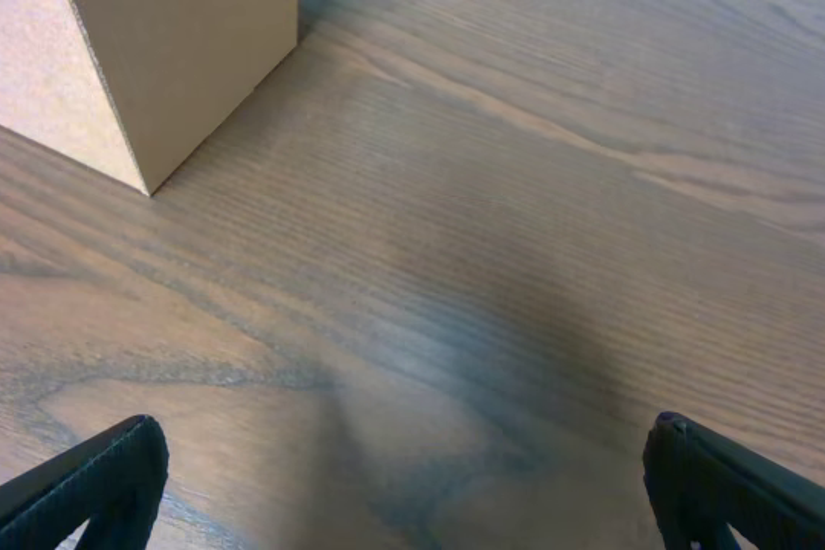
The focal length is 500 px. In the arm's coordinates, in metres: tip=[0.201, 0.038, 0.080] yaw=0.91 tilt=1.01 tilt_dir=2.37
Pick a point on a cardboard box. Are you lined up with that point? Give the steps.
Cardboard box: pixel (110, 77)
Spot straight below the gripper: (356, 516)
Gap right in the picture ≈ -0.099 m
Gap up in the picture ≈ 0.129 m
Picture right, in the arm's axes = (cos(yaw), sin(yaw)) = (cos(0.91), sin(0.91)) = (0.614, 0.790)
Picture up, in the arm's axes = (-sin(yaw), cos(yaw)) = (-0.790, 0.614)
Move = gap right × picture right + gap up × picture up = -0.099 × (0.614, 0.790) + 0.129 × (-0.790, 0.614) = (-0.163, 0.001) m
Target = tip + move = (0.201, 0.038) + (-0.163, 0.001) = (0.038, 0.039) m
Length of the move = √((-0.163)² + 0.001²) = 0.163 m
Lined up (within 0.02 m)? 0.163 ≥ 0.02, so no
